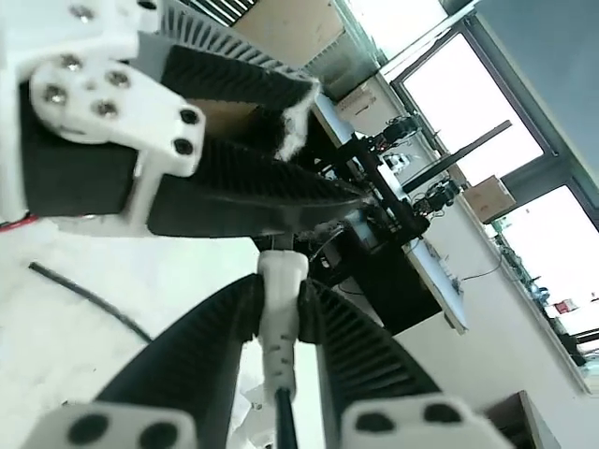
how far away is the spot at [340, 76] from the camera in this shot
about 178.4cm

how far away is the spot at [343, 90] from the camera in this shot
about 193.3cm

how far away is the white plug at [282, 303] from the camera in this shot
about 12.2cm

